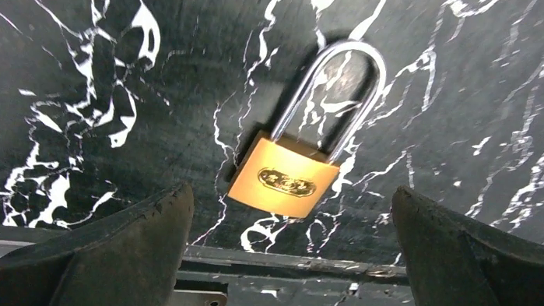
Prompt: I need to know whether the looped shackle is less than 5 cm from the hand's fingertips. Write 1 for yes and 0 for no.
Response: 0

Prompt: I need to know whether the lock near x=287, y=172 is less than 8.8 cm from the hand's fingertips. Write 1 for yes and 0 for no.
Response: 1

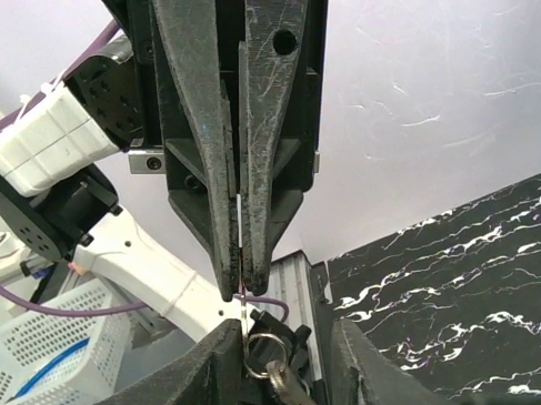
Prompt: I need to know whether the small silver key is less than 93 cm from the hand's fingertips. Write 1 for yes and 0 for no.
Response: 1

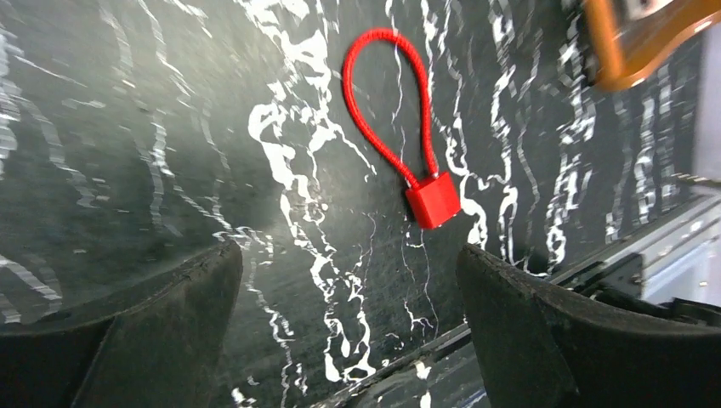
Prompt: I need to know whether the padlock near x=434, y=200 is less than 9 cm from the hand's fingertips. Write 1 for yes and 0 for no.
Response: 0

